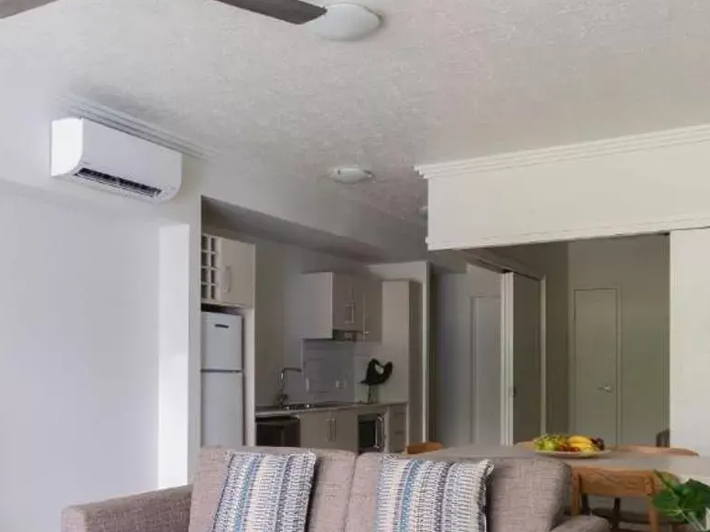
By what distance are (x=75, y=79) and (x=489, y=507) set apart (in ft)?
8.79

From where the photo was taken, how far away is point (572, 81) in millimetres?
3983

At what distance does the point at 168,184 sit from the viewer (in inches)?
183

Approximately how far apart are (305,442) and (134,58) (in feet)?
12.3

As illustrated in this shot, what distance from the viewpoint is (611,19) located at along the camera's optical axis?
3.33 meters

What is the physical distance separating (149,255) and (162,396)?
0.86m

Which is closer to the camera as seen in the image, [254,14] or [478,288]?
[254,14]

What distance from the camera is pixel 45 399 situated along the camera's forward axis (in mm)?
4281

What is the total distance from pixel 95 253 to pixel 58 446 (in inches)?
43.2

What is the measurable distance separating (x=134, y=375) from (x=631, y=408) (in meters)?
5.30

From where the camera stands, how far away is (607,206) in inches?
195

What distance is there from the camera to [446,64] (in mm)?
3738

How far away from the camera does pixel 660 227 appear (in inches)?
190

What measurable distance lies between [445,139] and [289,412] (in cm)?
254

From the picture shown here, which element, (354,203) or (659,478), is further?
(354,203)

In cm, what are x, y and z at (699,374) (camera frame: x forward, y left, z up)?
(466, -186, -61)

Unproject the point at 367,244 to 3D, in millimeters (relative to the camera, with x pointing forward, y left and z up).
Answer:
(7042, -83, 145)

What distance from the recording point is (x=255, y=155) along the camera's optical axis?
17.1 feet

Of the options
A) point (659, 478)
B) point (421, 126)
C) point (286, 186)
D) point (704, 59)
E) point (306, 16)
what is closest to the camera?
point (306, 16)

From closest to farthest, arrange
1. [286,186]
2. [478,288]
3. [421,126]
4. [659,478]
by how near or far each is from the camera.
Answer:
[659,478] < [421,126] < [286,186] < [478,288]

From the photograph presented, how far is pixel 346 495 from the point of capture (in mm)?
3072

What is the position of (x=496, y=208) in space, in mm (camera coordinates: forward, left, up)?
(5304, -849, 320)
